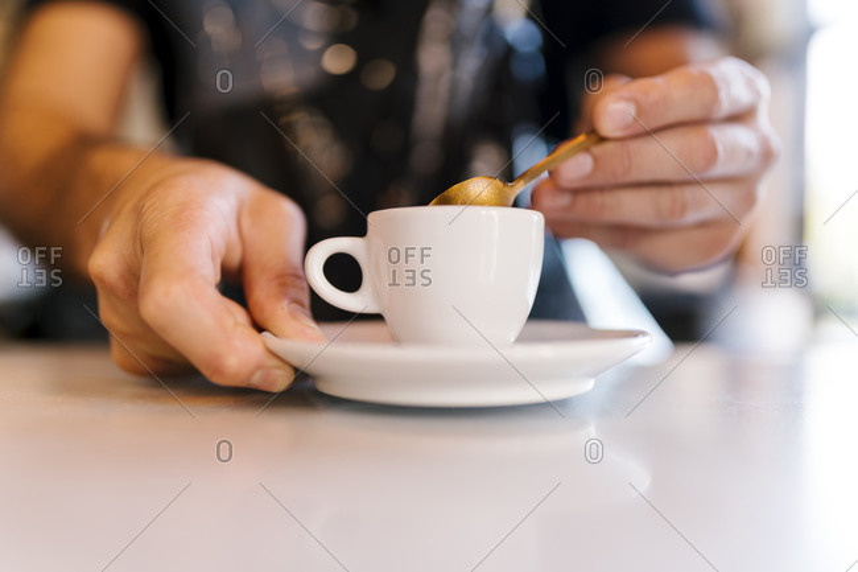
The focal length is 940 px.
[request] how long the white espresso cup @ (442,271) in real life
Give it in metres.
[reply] approx. 0.078 m
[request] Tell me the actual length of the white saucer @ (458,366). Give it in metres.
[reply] approx. 0.110 m
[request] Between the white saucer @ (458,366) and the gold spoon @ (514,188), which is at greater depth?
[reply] the gold spoon
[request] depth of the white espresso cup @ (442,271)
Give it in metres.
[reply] approx. 0.308 m
